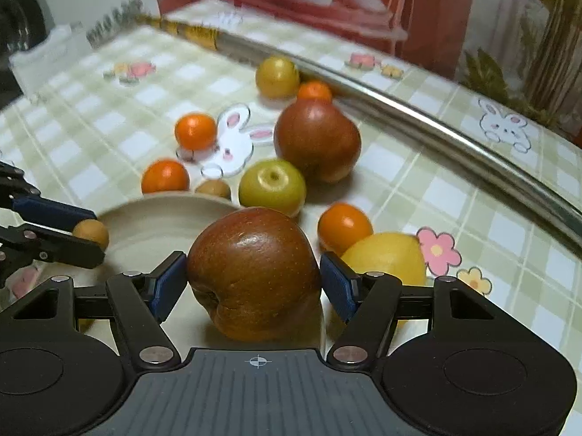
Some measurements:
By my estimate, the red apple at (254, 270) is 0.123 m from the camera.
Edge to edge, the red apple at (254, 270) spans 0.055 m.
